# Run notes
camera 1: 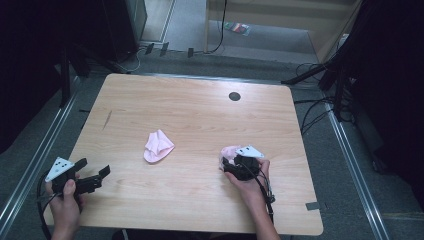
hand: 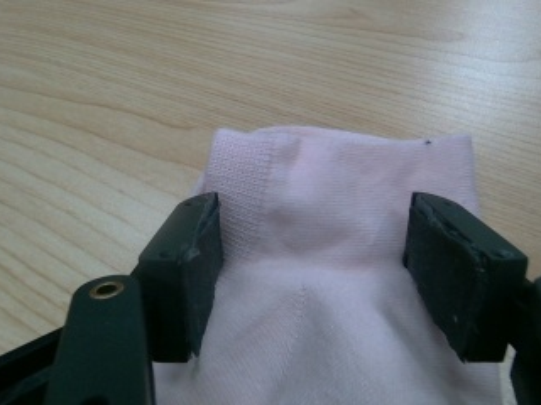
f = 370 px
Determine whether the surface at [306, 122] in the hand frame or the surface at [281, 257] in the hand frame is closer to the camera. the surface at [281, 257] in the hand frame
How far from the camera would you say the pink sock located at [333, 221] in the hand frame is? 9.5 centimeters
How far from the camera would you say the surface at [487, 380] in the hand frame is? 7.5 centimeters
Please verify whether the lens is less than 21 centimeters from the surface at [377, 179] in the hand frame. yes
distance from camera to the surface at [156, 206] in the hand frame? 12.4 centimeters
